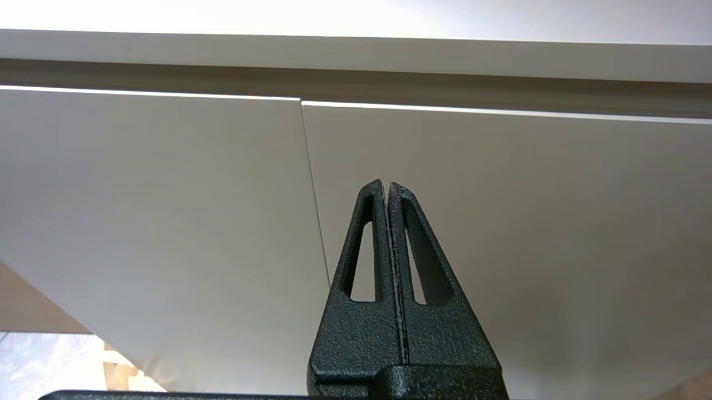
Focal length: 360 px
Q: What's the depth to the white cabinet doors located at (500,234)? I need it in cm. Leave out the unit.
A: 34.9
Q: Need depth of the surface at (565,180) from the camera. I need it in cm. Leave out the unit.
A: 29.7
Q: Depth of the surface at (115,51) from the viewer? I need it in cm. Leave out the unit.
A: 28.2
Q: What's the distance from my viewpoint to the surface at (451,36)? I need it in cm. Leave out the unit.
A: 24.3
Q: What's the z-distance of the surface at (619,125) from the camera? I need it in cm. Leave out the unit.
A: 25.9
Q: When you look at this picture and think about how far things are from the camera, which would you say is nearer, the surface at (626,161) or the surface at (696,271)?
A: surface at (626,161)
